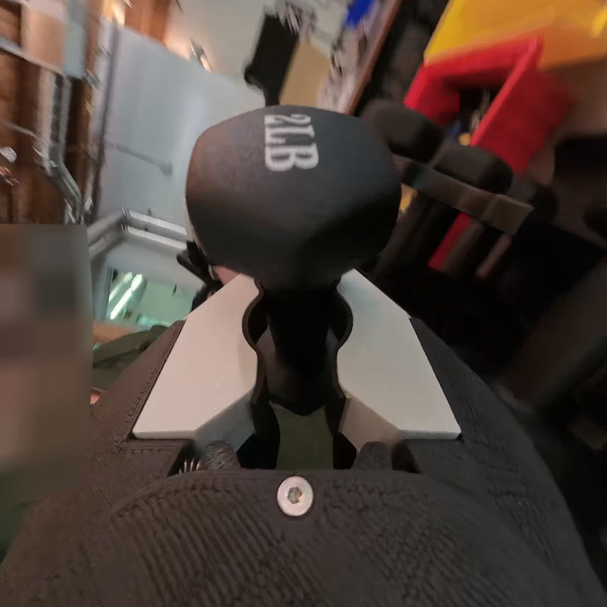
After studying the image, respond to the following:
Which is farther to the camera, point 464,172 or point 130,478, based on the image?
point 464,172

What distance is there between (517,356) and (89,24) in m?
4.54

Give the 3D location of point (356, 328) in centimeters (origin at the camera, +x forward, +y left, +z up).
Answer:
(9.2, -1.6, -0.7)

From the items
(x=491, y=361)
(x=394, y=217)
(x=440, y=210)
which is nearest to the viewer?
(x=394, y=217)

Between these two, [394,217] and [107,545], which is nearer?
[107,545]

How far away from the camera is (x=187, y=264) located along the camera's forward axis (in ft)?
1.78

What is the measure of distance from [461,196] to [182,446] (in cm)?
14.9

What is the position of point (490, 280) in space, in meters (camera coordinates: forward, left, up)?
(0.279, -0.169, 0.023)

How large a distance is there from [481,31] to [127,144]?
477.1cm

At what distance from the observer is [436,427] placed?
6.7cm

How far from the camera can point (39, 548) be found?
5.0cm

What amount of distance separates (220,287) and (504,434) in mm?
503

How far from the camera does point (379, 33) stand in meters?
1.39

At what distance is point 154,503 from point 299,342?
7.9cm

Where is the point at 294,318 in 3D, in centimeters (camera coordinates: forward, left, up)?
(11.4, 0.3, -0.5)

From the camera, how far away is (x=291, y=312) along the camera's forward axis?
0.11 metres

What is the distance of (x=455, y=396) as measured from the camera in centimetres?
7.3

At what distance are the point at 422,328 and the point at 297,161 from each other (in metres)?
0.06

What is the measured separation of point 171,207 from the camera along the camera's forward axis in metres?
4.53

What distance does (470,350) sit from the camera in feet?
0.78

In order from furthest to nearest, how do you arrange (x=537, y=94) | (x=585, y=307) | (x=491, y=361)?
(x=537, y=94) > (x=491, y=361) > (x=585, y=307)

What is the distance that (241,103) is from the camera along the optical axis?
3979mm
